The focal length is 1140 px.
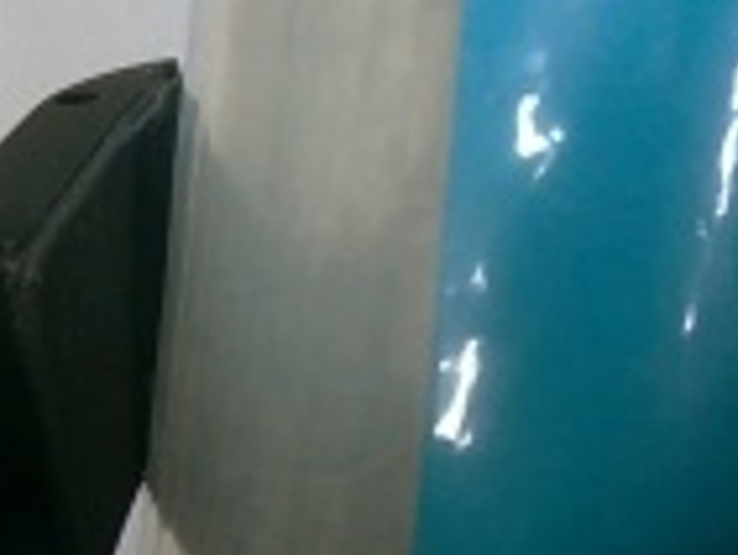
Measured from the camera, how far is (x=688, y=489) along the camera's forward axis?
6.6 cm

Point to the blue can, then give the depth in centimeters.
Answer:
(604, 143), 6.4 centimeters

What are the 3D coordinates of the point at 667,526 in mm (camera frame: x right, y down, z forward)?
(18, 15, 66)

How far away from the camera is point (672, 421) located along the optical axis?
65 mm

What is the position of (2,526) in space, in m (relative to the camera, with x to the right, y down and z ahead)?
(-0.025, 0.017, 0.083)

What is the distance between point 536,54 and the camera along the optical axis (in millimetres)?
65

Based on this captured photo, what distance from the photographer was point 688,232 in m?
0.064

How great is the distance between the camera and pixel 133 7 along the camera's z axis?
0.416ft

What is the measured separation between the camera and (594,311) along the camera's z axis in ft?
0.215

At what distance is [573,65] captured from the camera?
6.4 centimetres

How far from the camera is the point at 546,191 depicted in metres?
0.065
